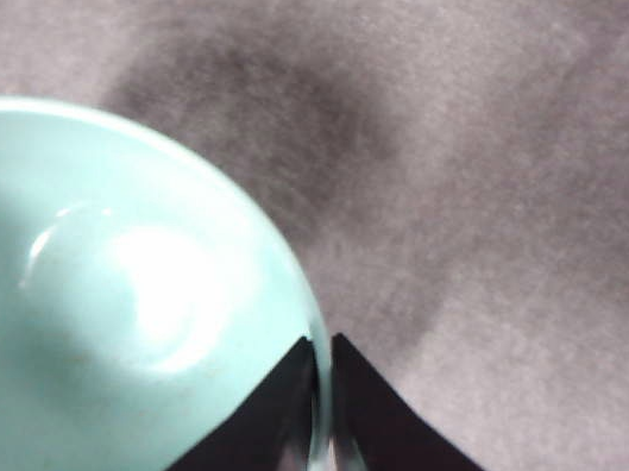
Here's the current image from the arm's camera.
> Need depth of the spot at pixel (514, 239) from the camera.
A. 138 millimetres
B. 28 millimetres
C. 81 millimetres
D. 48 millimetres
A
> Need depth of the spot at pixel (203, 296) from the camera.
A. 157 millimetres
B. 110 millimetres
A
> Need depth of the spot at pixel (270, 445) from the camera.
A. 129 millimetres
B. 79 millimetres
B
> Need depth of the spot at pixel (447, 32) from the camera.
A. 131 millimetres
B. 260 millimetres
A
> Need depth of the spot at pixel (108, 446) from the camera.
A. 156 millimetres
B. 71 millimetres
A
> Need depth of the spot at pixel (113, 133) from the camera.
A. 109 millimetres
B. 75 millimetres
A
